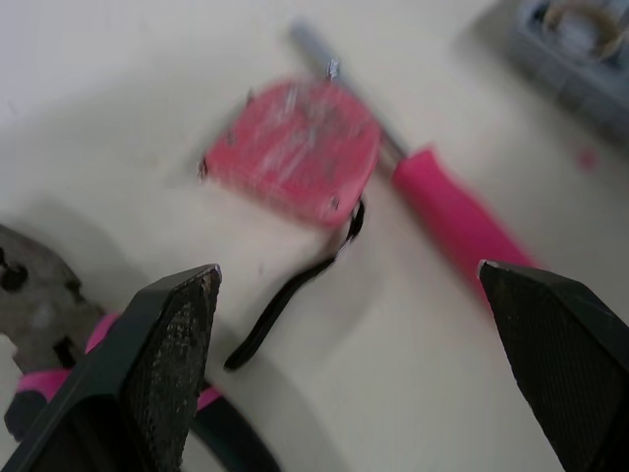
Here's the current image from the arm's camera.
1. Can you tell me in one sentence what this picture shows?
A gripper's two dark fingers reach over a pale surface holding a worn pink tape measure with a black strap, a pink-handled tool with a metal shaft, and part of another tool with pink and black handles.
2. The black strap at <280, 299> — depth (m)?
Approximately 0.137 m
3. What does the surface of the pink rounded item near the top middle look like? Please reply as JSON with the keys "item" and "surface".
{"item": "pink tape measure", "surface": "scuffed and worn, with pale streaks and darker patches"}
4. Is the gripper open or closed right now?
The gripper is open, with a wide gap between its fingers.
